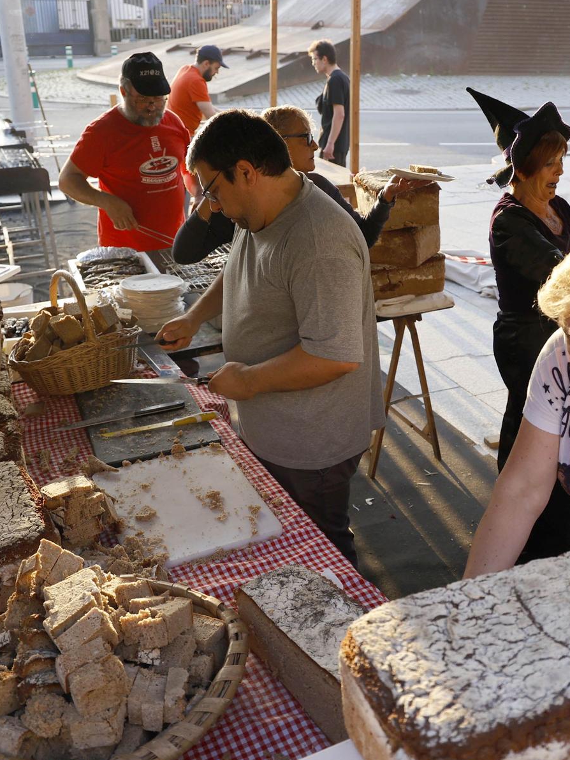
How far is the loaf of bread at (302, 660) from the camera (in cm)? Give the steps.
Edges: (235, 595), (344, 723)
Physical size: about 35.2 cm
Apparent size = sqrt((344 - 235)^2 + (723 - 595)^2) = 168 px
Focal length: about 810 px
Depth = focal length * physical size / apparent size = 810 * 35.2 / 168 = 169.7 cm
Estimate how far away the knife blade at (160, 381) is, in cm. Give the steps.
Edges: (110, 382), (208, 380)
Physical size: about 35.0 cm
Apparent size = sqrt((208 - 110)^2 + (382 - 380)^2) = 98 px
Depth = focal length * physical size / apparent size = 810 * 35.0 / 98 = 289.3 cm
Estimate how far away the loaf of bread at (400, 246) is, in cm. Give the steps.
Edges: (369, 251), (440, 245)
Physical size: about 38.9 cm
Apparent size = sqrt((440 - 369)^2 + (251 - 245)^2) = 71 px
Depth = focal length * physical size / apparent size = 810 * 38.9 / 71 = 443.8 cm
